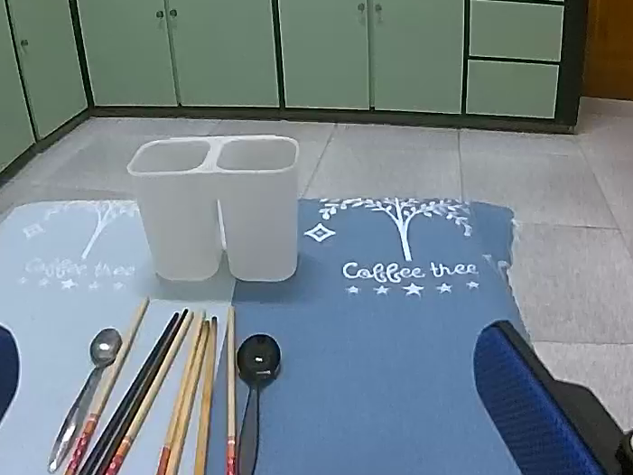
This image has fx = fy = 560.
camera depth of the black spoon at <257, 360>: 42 cm
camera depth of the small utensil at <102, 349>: 45 cm
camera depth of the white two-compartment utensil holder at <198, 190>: 49 cm
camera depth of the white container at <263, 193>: 48 cm
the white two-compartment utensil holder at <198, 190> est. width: 14 cm
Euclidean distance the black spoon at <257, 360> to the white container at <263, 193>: 14 cm
